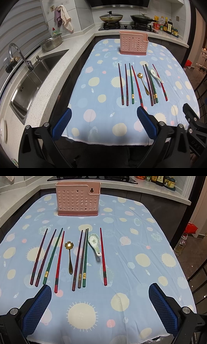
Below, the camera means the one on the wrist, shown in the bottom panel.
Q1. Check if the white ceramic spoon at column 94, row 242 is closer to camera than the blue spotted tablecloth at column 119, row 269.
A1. no

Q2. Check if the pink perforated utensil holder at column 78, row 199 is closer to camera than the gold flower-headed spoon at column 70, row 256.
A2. no

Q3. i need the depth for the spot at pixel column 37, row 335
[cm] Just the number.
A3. 19.5

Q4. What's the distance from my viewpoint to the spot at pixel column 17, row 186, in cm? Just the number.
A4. 63.9

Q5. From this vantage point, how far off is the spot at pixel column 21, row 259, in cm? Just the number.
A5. 31.1

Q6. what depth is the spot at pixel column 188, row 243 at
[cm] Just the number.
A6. 171.3

